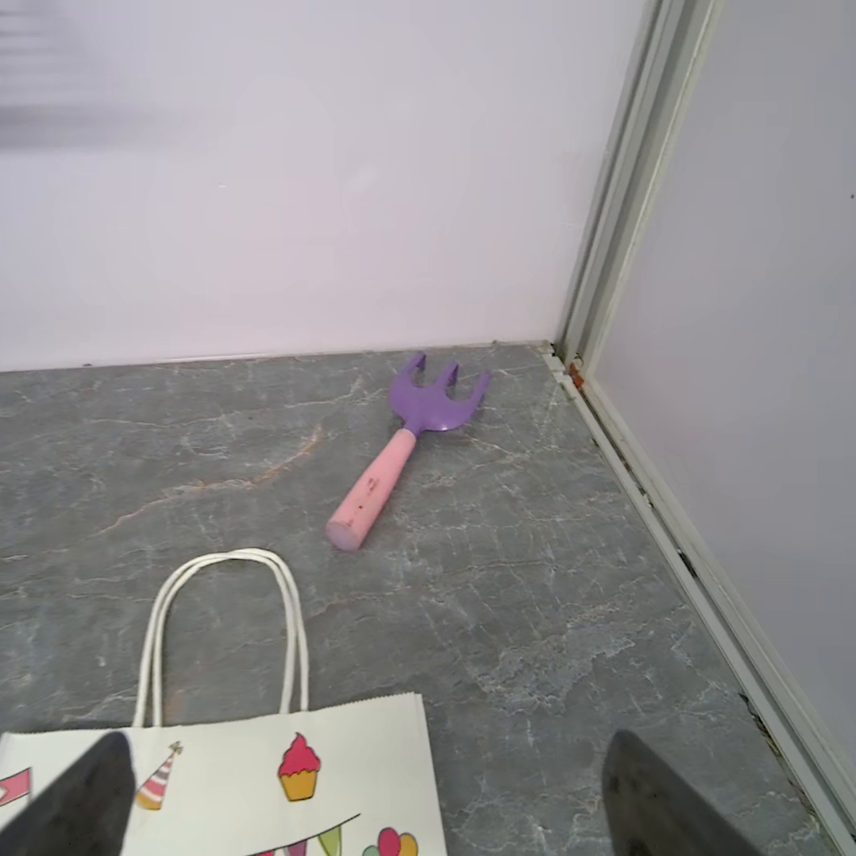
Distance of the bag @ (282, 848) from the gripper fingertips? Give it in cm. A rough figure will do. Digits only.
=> 18
